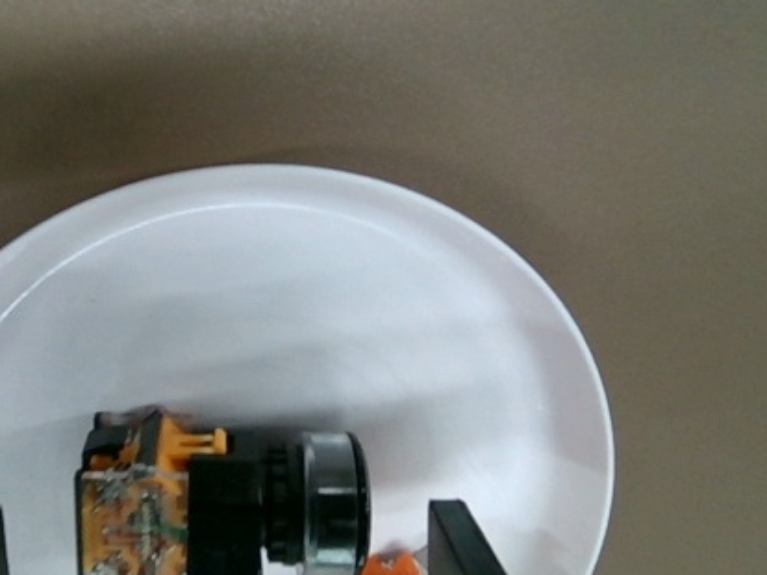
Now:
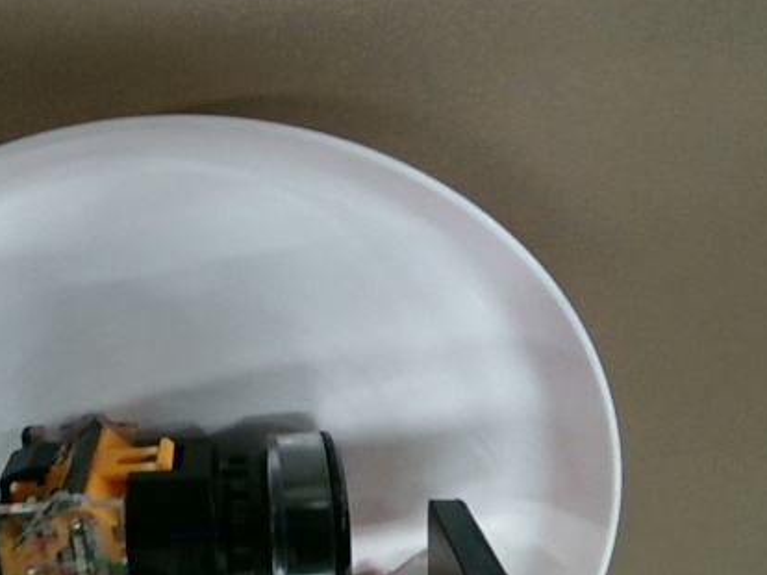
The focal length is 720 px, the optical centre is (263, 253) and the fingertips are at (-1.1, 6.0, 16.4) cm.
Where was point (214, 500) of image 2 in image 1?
[259, 481]
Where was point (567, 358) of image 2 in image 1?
[566, 360]
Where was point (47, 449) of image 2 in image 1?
[119, 431]
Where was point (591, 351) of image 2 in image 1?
[589, 356]
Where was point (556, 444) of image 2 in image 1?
[554, 432]
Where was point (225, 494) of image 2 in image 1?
[268, 477]
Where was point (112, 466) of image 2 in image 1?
[175, 448]
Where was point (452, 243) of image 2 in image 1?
[465, 258]
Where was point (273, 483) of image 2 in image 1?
[308, 471]
